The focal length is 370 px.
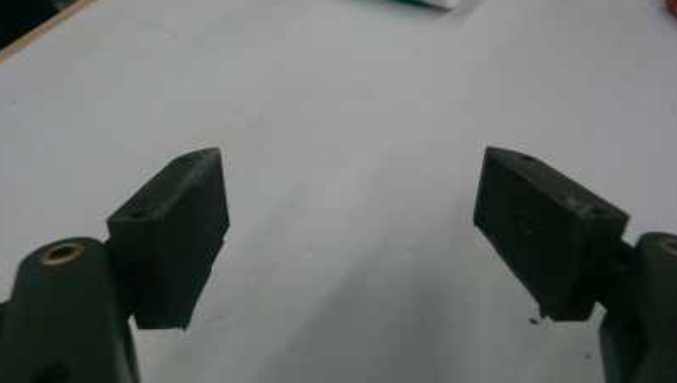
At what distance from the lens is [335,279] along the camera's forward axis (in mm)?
129

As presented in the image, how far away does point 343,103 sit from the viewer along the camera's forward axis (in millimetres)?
179

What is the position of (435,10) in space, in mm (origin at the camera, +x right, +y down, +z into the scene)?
(54, -101, 205)

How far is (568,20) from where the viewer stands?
0.17 m

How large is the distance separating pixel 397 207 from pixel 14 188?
217 millimetres

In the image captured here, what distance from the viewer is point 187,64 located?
23.4 cm

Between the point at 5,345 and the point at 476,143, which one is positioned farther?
the point at 476,143

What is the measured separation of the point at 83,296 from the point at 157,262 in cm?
1.5

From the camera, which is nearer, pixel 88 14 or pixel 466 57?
pixel 466 57

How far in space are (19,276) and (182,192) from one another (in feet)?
0.10

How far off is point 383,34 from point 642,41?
0.383 ft

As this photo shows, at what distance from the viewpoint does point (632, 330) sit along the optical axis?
0.06 m

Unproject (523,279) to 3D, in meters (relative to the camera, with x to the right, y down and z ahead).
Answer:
(0.045, 0.022, 0.089)

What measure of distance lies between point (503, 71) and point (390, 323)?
4.87 inches

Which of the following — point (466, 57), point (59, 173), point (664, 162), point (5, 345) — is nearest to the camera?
point (5, 345)

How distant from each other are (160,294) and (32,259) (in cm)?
2.4

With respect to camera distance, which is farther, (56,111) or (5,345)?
(56,111)

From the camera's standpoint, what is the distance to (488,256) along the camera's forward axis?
0.399ft

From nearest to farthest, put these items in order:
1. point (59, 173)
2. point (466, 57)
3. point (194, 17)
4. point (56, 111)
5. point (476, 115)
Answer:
point (476, 115), point (466, 57), point (59, 173), point (56, 111), point (194, 17)

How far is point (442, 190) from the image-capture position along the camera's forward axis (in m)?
0.14

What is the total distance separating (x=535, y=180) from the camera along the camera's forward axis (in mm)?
84

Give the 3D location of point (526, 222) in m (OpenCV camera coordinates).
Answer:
(0.045, 0.007, 0.087)

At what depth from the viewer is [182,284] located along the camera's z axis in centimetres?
8.0
